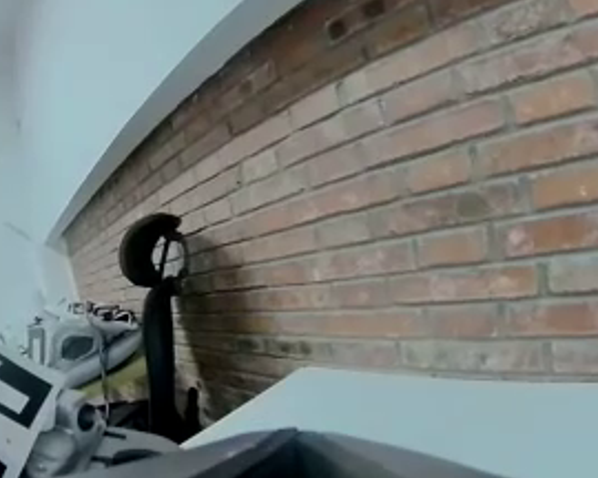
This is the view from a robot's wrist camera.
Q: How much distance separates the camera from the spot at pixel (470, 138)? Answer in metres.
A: 0.418 metres
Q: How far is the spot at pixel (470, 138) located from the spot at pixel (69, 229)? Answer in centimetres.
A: 211.1 centimetres
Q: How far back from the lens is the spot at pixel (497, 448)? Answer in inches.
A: 11.7 inches
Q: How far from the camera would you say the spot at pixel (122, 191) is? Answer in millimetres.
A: 1162 millimetres
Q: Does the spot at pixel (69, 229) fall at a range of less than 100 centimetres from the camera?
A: no
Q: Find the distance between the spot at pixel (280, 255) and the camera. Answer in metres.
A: 0.684 metres
